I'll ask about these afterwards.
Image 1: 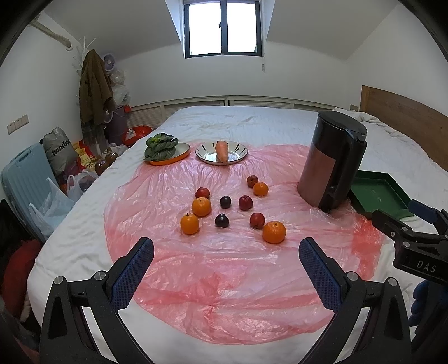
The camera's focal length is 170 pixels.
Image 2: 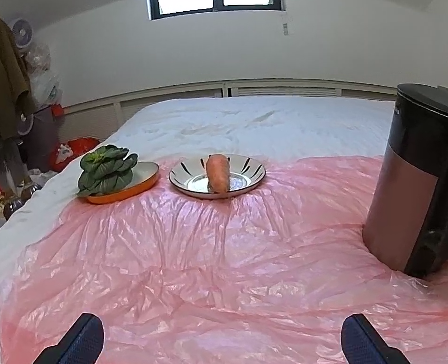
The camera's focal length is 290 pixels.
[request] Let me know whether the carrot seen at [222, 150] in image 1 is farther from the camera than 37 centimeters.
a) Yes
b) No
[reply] a) Yes
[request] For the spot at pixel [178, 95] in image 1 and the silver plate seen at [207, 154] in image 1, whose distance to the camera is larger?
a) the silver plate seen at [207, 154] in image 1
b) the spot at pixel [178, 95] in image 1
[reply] b) the spot at pixel [178, 95] in image 1
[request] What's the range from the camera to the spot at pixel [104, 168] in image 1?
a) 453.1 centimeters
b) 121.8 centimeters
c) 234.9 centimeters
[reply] b) 121.8 centimeters
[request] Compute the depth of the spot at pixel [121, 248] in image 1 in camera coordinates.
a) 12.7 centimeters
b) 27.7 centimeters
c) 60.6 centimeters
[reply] b) 27.7 centimeters
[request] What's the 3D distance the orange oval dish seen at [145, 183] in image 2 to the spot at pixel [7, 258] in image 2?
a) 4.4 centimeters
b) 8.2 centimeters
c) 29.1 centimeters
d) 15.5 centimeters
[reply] c) 29.1 centimeters
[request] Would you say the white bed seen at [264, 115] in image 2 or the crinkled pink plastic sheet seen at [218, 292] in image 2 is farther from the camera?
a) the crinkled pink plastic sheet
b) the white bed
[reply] b) the white bed
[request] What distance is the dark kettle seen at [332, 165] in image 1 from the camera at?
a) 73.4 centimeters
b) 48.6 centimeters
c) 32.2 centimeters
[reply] c) 32.2 centimeters
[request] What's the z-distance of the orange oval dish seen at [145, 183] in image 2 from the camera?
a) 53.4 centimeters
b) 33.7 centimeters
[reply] a) 53.4 centimeters
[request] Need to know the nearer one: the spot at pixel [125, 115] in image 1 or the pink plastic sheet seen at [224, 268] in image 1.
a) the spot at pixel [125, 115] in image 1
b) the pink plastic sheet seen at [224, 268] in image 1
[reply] b) the pink plastic sheet seen at [224, 268] in image 1
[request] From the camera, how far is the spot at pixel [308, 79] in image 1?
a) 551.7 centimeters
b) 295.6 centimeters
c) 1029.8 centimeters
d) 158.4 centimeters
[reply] d) 158.4 centimeters
